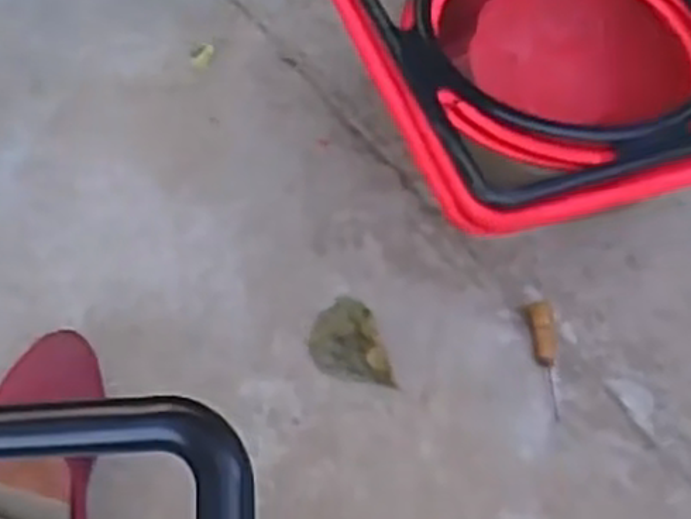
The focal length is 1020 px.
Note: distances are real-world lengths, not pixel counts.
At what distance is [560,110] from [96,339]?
545mm

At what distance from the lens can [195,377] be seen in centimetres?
81.9

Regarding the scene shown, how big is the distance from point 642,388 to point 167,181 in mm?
457

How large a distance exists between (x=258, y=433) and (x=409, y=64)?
1.097 ft

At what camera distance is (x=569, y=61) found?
106.2 cm

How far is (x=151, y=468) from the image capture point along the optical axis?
768mm

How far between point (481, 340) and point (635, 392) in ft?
0.43

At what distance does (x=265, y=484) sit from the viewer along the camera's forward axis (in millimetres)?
770

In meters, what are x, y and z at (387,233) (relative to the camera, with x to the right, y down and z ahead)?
(0.038, -0.025, 0.959)

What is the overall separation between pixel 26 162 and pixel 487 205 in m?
0.42

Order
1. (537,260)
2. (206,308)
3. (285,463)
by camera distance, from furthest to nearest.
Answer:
(537,260)
(206,308)
(285,463)

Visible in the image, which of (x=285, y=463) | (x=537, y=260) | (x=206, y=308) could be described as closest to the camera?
(x=285, y=463)

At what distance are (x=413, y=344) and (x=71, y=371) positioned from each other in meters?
0.29

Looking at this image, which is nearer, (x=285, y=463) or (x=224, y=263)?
(x=285, y=463)

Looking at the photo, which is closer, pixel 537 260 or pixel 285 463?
pixel 285 463

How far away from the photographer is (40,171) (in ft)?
2.99

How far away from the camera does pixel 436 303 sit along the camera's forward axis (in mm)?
925

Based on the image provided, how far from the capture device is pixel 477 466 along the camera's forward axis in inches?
32.73

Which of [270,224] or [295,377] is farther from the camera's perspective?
[270,224]

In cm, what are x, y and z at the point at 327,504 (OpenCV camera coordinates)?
(-1.4, 18.5, 78.2)

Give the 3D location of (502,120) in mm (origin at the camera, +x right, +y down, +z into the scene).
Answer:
(129, -115, 852)

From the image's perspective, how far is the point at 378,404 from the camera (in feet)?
2.78

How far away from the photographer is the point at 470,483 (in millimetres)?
823
